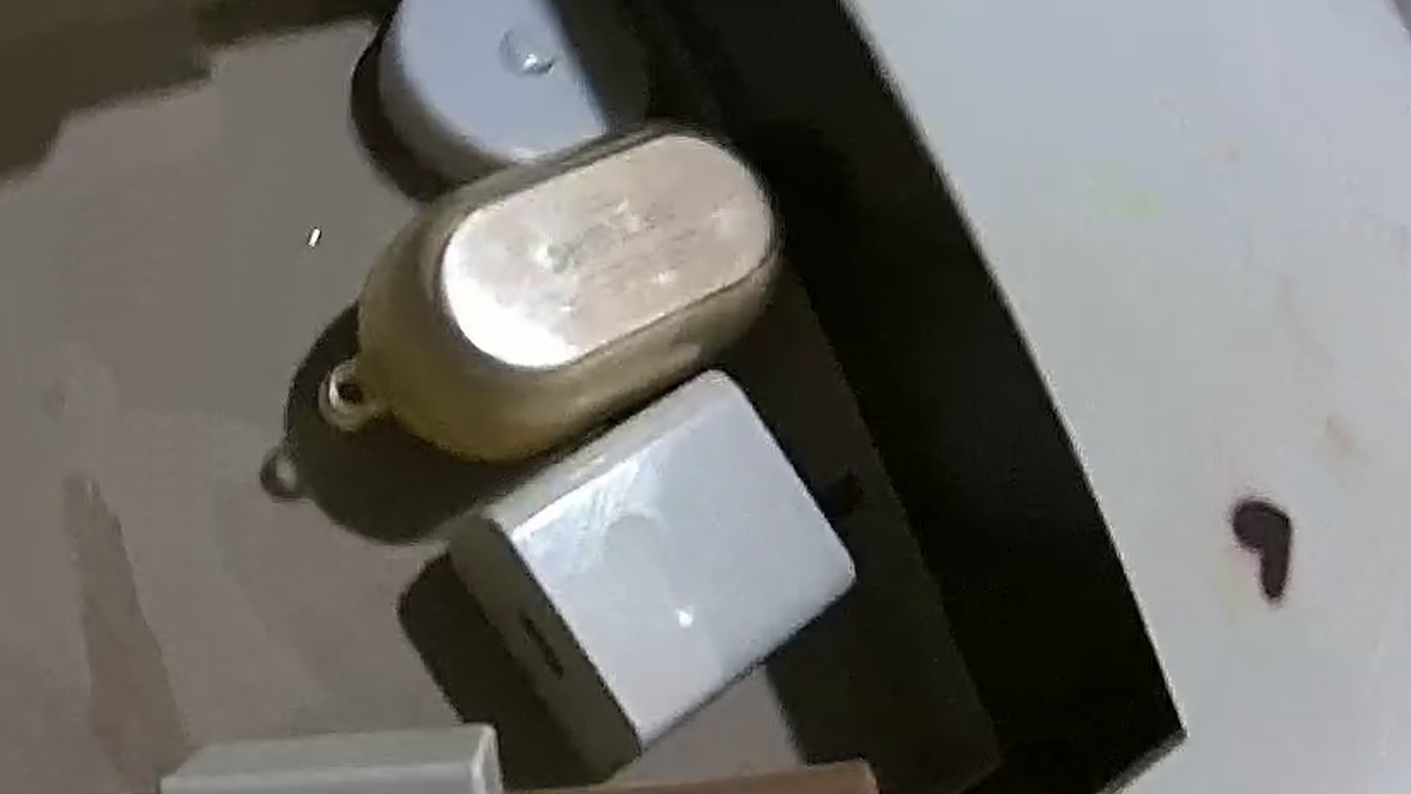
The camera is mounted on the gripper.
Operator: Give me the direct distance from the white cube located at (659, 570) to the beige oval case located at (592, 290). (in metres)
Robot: I get 0.05 metres.
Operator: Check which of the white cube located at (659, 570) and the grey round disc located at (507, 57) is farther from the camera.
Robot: That would be the grey round disc.
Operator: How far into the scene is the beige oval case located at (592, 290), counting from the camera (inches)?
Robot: It's roughly 8 inches from the lens.
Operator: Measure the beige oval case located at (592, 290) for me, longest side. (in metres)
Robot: Best guess, 0.08 metres.
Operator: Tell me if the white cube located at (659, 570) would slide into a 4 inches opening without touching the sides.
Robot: Yes.
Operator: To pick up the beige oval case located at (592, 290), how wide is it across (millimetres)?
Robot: It measures about 43 millimetres.
